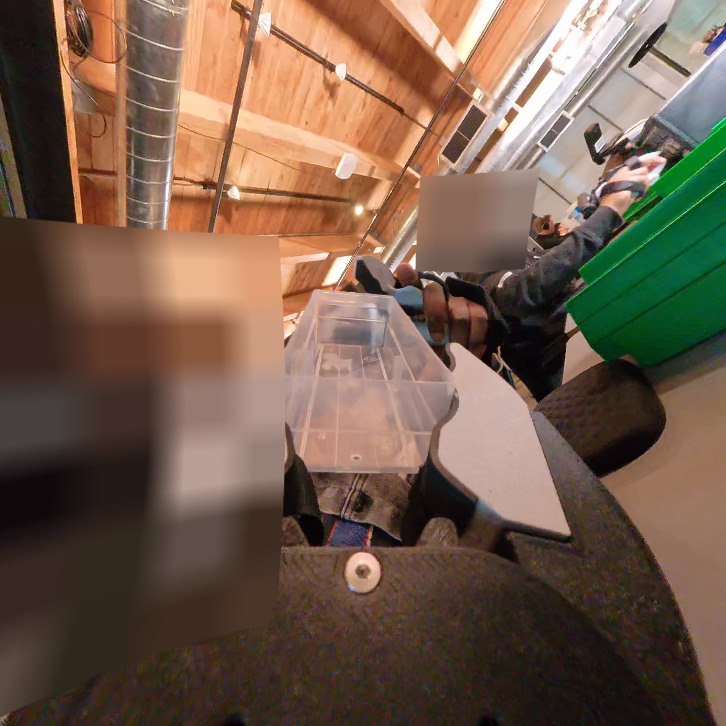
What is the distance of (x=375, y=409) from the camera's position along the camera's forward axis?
0.097m

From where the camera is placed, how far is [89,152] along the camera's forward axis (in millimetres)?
1979

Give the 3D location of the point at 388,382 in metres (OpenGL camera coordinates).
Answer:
(0.008, -0.006, -0.096)

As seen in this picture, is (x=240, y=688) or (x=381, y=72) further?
(x=381, y=72)

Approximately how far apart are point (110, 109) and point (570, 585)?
272.0cm

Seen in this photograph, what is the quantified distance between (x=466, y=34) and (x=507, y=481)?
210.55 inches

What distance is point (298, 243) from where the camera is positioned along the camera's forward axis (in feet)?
13.642

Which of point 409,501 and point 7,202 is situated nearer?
point 409,501

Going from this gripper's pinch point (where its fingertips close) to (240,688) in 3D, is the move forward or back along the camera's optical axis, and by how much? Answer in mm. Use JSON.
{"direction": "back", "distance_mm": 106}

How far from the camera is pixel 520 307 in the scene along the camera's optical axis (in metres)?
0.782

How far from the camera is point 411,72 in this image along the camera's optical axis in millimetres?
3441

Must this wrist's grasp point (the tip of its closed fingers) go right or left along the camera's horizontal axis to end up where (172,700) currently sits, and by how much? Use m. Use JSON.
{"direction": "left", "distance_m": 0.023}

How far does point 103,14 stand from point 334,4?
174.8 cm

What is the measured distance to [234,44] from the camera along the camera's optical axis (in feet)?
7.108

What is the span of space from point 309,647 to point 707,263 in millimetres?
367

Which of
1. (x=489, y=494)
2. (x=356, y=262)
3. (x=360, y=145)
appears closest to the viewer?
(x=489, y=494)

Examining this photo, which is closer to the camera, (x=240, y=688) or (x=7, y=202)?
(x=240, y=688)

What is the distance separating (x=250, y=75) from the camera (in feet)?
7.835

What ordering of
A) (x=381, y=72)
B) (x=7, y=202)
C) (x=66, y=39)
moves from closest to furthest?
(x=66, y=39)
(x=7, y=202)
(x=381, y=72)

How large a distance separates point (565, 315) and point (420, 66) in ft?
13.831

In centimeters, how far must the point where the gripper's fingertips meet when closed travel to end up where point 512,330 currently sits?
76.0

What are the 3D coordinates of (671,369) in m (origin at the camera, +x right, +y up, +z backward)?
(0.278, -0.006, -0.275)

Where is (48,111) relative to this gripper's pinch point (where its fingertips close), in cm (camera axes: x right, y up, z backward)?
(-137.8, 109.4, -119.2)

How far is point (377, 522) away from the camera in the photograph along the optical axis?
0.281 metres

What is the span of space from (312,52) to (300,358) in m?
3.525

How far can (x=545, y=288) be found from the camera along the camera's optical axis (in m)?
0.767

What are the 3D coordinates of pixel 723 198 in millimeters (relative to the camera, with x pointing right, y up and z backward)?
(265, 121, -224)
